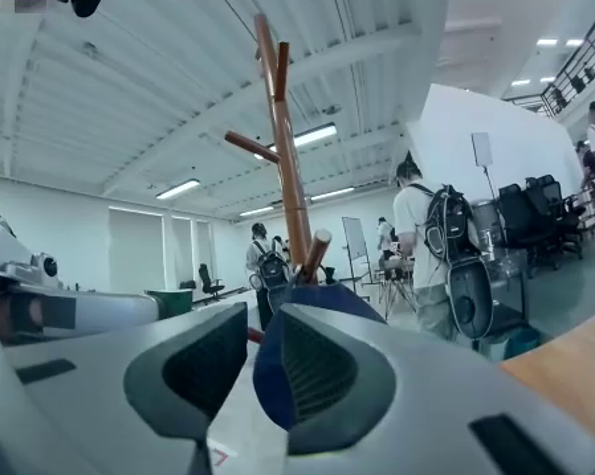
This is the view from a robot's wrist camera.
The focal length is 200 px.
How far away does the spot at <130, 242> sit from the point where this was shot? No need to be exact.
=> Around 369 cm
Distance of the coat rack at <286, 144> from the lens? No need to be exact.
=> Around 29 cm
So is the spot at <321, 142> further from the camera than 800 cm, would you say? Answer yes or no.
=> No
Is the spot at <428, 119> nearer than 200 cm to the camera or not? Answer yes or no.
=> No
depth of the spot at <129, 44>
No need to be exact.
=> Around 81 cm
